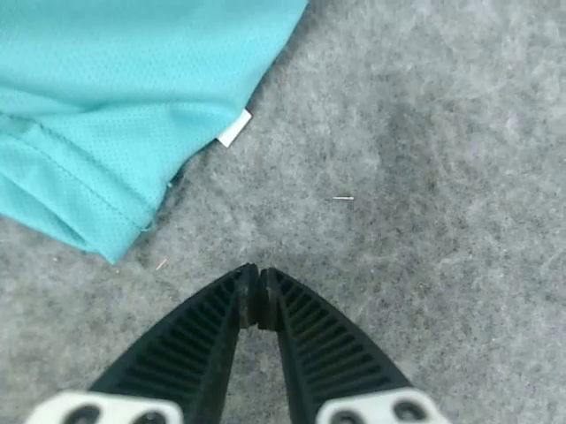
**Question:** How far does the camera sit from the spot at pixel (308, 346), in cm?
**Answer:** 9.5

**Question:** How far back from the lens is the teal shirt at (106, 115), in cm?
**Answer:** 12.6

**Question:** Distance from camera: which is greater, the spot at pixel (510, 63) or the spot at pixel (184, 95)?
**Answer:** spot at pixel (510, 63)

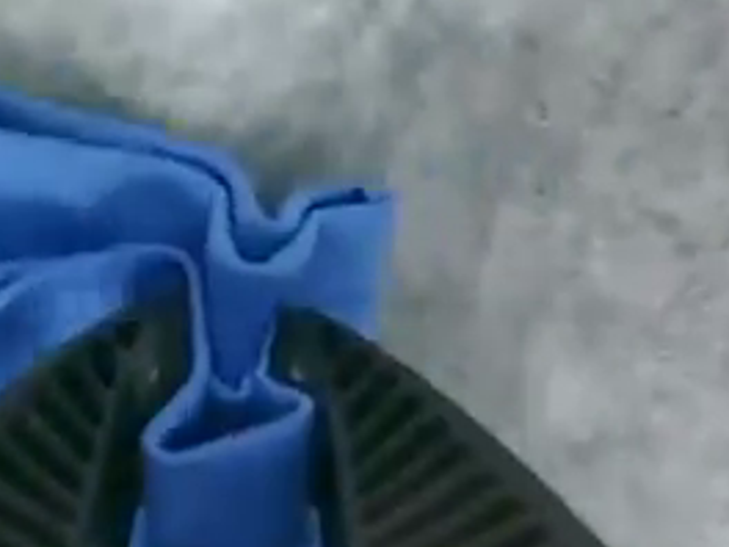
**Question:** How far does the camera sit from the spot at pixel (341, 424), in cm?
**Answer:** 11.6

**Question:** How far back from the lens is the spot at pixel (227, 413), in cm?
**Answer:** 12.9

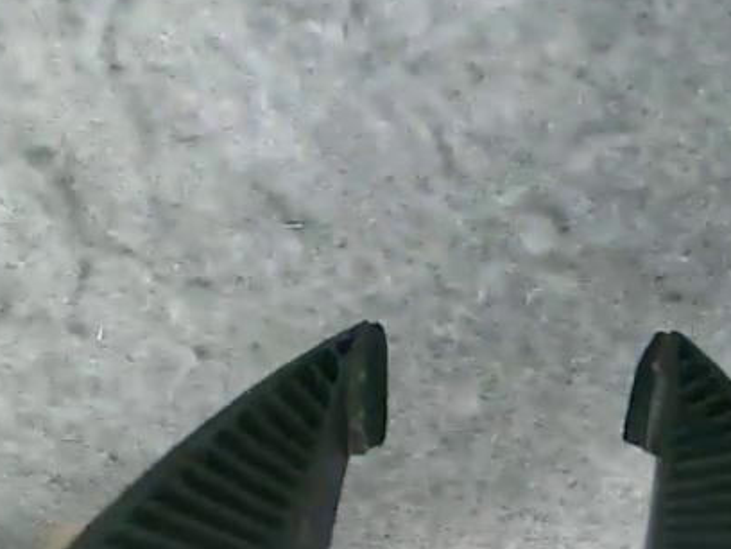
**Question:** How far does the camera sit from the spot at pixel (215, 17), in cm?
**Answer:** 17.6

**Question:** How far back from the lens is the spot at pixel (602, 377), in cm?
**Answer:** 21.9

